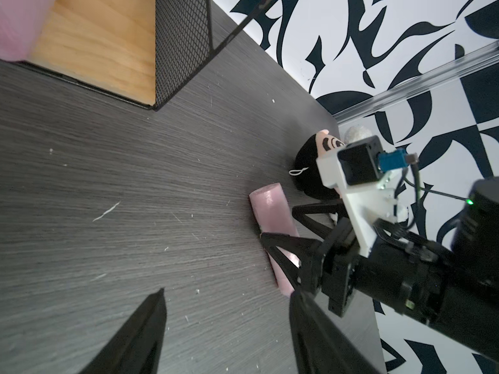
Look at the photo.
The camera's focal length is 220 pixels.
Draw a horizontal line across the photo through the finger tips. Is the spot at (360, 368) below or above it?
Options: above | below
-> below
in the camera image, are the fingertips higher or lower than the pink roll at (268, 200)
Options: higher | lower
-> lower
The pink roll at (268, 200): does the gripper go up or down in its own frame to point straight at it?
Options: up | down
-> down
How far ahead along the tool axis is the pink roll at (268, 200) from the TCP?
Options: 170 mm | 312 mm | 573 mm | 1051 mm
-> 170 mm
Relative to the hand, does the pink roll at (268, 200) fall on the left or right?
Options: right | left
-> right
